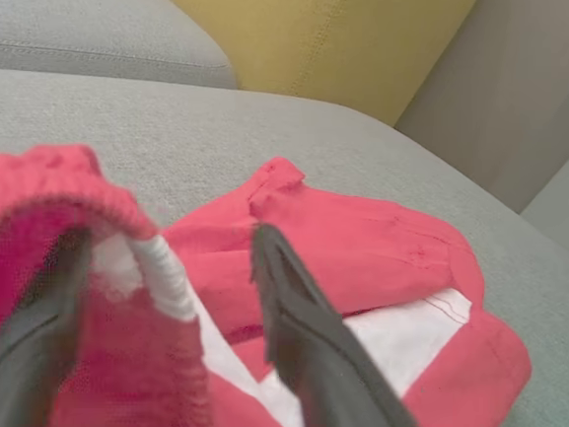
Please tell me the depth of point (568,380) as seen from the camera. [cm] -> ~33.0 cm.
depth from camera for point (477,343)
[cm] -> ~23.6 cm.
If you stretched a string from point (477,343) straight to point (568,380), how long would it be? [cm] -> ~13.3 cm.
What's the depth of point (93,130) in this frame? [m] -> ~0.280 m.
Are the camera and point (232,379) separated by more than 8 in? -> Nope.
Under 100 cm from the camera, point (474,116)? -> Yep.
